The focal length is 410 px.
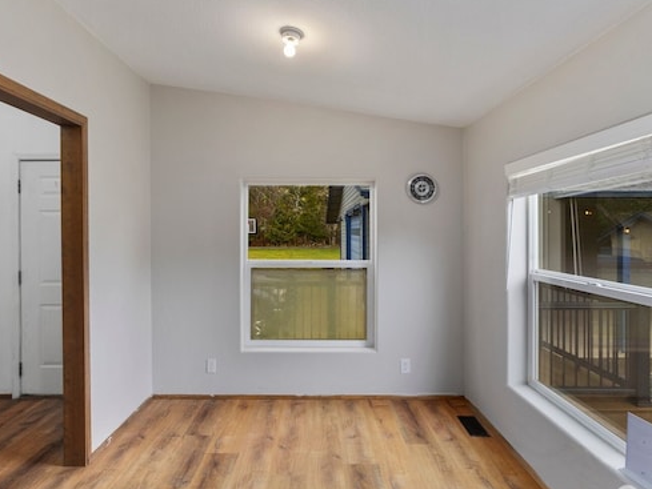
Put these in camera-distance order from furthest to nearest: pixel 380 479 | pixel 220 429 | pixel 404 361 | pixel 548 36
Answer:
1. pixel 404 361
2. pixel 220 429
3. pixel 380 479
4. pixel 548 36

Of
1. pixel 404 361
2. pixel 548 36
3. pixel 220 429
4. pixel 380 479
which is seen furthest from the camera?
pixel 404 361

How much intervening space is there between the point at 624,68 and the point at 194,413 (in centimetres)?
330

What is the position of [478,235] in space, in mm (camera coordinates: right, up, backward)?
(1139, 73, -3149)

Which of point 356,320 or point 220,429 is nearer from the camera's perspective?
point 220,429

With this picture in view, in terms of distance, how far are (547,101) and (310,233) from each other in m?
1.96

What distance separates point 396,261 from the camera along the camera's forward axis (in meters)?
3.41

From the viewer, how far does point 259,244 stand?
11.5 ft

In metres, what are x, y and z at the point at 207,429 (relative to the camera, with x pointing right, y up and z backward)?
(-0.83, -1.29, -2.89)

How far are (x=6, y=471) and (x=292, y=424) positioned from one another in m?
1.72

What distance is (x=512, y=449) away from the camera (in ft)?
8.61

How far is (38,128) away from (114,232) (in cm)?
132

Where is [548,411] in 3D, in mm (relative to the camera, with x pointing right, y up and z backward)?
(1207, -904, -2320)

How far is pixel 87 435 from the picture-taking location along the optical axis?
7.87 ft

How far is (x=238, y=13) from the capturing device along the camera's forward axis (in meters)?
1.98

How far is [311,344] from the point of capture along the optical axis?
3.52 m

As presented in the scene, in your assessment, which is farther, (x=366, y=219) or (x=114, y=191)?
(x=366, y=219)

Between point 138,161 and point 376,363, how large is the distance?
8.12 feet

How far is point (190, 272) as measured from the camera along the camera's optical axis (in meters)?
3.35

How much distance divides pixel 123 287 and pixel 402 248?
2137 millimetres

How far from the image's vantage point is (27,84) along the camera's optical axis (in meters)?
1.86

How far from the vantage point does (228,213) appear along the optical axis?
335cm
